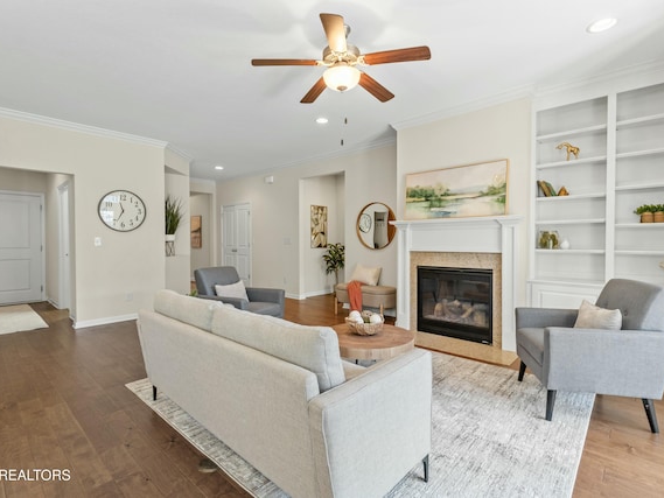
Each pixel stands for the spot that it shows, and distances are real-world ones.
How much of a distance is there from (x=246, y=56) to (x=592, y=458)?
11.7 ft

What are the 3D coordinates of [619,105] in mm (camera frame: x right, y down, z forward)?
(2761, -1379, 3262)

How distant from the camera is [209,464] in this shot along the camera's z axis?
181 cm

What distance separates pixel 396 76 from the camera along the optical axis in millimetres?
3163

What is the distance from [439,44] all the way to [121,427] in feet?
11.4

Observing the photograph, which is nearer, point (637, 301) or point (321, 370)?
point (321, 370)

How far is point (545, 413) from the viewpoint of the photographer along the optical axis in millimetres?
2270

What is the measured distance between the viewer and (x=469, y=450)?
1901 mm

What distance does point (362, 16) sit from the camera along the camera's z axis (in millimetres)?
2329

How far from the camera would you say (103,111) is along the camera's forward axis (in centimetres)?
401

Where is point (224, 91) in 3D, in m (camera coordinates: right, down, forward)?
(-1.07, -1.58, 3.48)

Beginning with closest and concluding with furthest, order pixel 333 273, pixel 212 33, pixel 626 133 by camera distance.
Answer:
pixel 212 33 → pixel 626 133 → pixel 333 273

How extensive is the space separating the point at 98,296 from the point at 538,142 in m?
5.81

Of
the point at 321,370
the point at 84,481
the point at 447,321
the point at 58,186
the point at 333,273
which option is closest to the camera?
the point at 321,370

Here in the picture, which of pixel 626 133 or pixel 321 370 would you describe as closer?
pixel 321 370

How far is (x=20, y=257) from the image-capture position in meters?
6.40

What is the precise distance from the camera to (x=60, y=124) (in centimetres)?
437

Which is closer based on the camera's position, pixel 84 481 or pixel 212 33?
pixel 84 481

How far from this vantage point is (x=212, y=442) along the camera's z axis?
2006mm

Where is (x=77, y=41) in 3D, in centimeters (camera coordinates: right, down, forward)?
(-189, -155, 261)

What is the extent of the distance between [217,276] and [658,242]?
4495 mm

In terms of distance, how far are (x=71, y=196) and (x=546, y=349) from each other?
18.5 feet

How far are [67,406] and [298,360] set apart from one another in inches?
83.8
